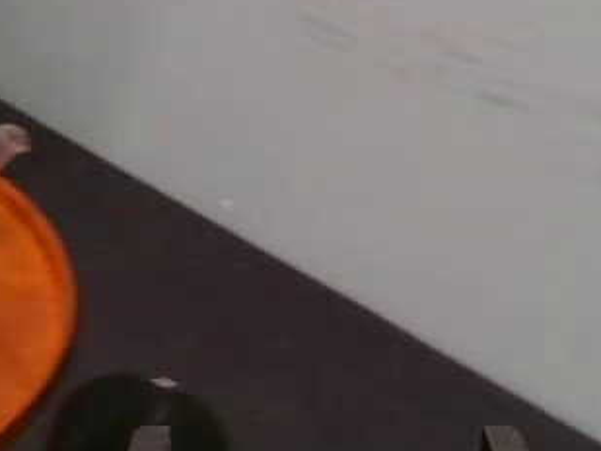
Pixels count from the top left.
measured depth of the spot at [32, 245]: 45.2 centimetres
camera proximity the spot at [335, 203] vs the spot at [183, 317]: the spot at [183, 317]
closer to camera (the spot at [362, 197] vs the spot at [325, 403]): the spot at [325, 403]
